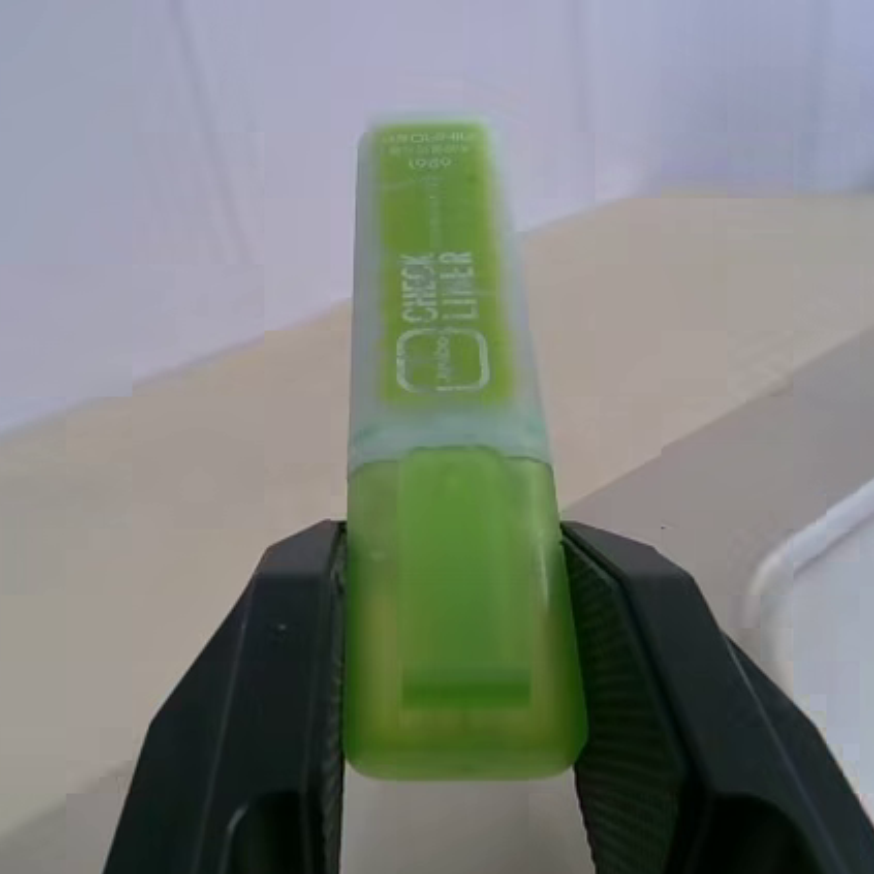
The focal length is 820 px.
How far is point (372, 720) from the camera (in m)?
0.08
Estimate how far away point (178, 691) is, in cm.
6.7
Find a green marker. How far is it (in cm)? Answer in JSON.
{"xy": [463, 672], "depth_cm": 8.0}
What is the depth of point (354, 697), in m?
0.08
